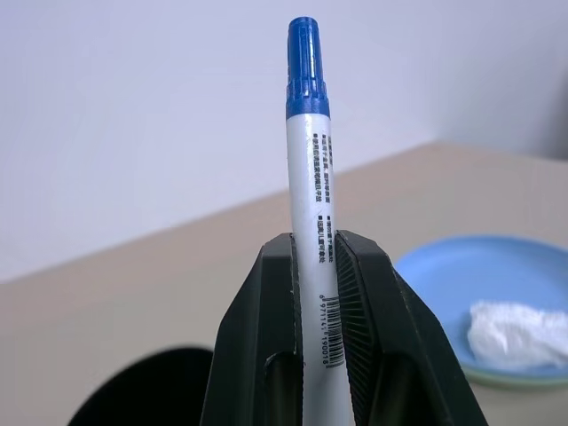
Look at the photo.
Tell me whether the spot at pixel (242, 295) is closer to the camera than the spot at pixel (332, 240). Write 1 for yes and 0 for no.
1

Tell me whether the spot at pixel (494, 252) is closer to the camera than the spot at pixel (281, 328). Write 1 for yes and 0 for no.
0

Tell me whether the spot at pixel (268, 315) is closer to the camera than the spot at pixel (334, 377). Write 1 for yes and 0 for no.
1

Between the spot at pixel (268, 315) and the spot at pixel (281, 328), how far is it? (in cm)
0.4

Depth reading at the spot at pixel (290, 63)? (in cm)
10.5

Estimate how far the spot at pixel (242, 295) lies from the spot at pixel (334, 377) in the physical scene. (in cm)
3.8

